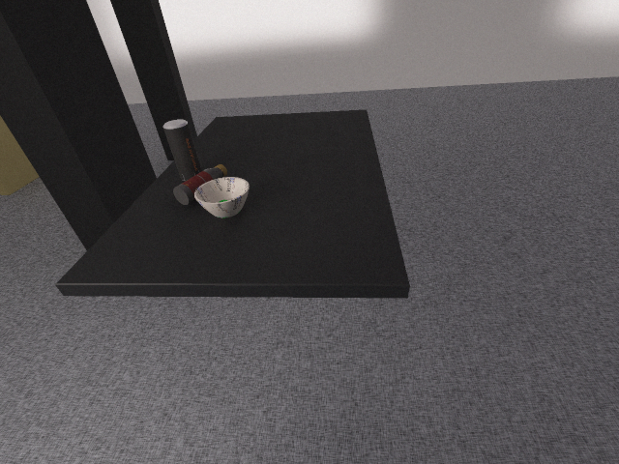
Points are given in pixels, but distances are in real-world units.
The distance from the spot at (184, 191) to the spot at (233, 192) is 3.9 inches.
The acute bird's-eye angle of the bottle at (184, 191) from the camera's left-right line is 61 degrees.
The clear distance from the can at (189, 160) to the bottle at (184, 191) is 1.4 inches.
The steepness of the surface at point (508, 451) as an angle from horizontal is 0 degrees.
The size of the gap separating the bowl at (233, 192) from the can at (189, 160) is 4.8 inches.
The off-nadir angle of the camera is 53 degrees.
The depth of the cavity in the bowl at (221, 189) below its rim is 1.5 inches.
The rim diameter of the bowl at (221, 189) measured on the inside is 3.9 inches.
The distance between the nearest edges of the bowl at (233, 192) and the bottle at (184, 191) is 1.3 inches.
